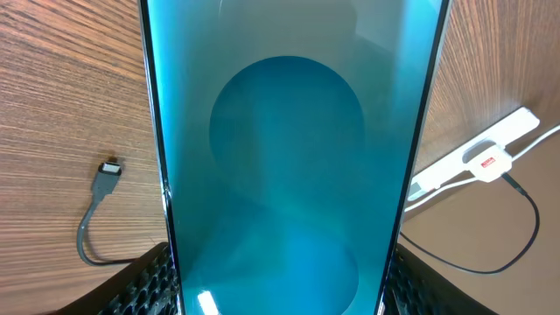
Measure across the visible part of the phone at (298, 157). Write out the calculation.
Actual size: about 6.7 cm
Edges: (158, 157), (414, 157)
Size in pixels = 414 - 158 = 256 px
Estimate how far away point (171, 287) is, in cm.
8.5
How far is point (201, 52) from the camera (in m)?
0.063
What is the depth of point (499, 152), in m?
0.377
